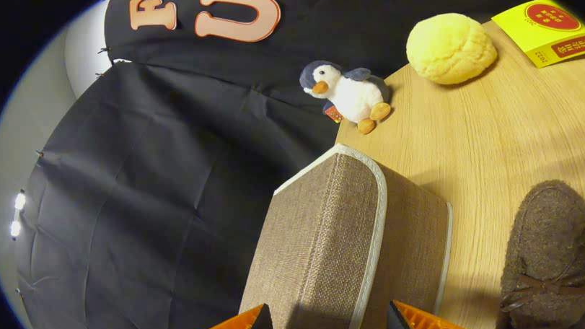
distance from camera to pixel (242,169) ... 101.9 cm
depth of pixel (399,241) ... 19.4 cm
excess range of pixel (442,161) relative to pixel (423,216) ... 9.4 cm
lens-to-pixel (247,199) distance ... 96.8 cm
